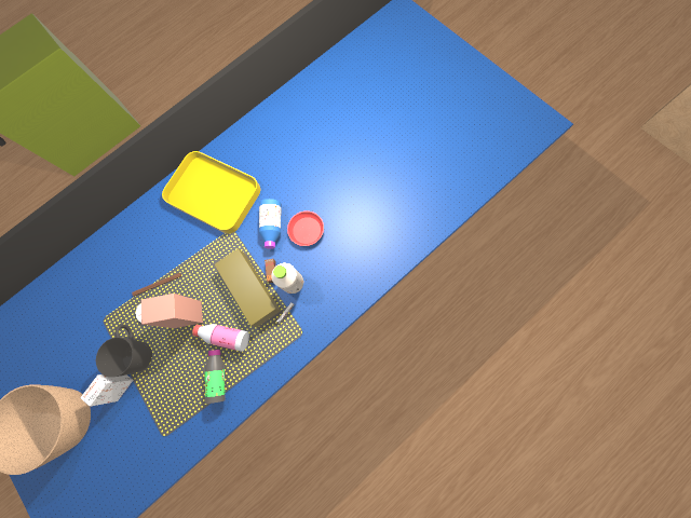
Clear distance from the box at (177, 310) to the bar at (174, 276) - 2.9 inches
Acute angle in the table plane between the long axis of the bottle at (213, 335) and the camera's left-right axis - 12 degrees
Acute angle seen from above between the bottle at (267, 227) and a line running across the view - 88 degrees
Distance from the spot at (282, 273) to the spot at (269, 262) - 5.6 inches
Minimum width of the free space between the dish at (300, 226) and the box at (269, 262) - 2.8 inches
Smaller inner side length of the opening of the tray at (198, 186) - 6.9 inches
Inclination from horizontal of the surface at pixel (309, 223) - 1 degree
